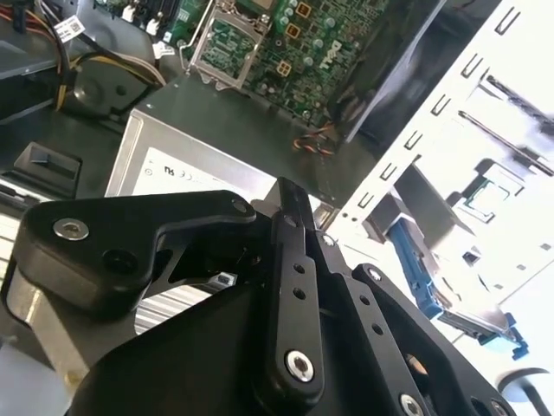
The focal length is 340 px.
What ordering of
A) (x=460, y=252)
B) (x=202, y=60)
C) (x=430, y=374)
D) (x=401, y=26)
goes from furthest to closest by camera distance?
(x=202, y=60) → (x=460, y=252) → (x=401, y=26) → (x=430, y=374)

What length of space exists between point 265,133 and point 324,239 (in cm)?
17.4

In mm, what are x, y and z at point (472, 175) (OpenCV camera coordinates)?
(219, -36, 380)

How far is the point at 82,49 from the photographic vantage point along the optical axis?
31.0cm

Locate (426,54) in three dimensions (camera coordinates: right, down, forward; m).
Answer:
(0.080, -0.082, 0.182)

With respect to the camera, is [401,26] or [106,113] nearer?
[401,26]

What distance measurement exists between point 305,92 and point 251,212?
24.7cm

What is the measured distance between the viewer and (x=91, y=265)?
0.07 metres

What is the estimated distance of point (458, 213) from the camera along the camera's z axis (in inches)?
15.75

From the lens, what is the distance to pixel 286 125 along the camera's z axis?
1.074 feet

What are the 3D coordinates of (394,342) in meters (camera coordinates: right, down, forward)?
(0.028, 0.032, 0.079)

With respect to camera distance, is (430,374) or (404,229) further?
(404,229)

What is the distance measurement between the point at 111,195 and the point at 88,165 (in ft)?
0.31

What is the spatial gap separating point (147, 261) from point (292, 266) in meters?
0.04

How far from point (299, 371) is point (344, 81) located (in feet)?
0.83

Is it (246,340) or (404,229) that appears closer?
(246,340)

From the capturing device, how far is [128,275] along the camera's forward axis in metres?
0.07

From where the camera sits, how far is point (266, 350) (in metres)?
0.06

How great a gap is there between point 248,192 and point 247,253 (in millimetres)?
116

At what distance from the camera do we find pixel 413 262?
0.32m

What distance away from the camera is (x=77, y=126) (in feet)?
1.10

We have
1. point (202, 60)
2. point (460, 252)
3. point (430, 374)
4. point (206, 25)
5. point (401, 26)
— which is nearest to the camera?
point (430, 374)

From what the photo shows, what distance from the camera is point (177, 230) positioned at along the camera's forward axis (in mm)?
89
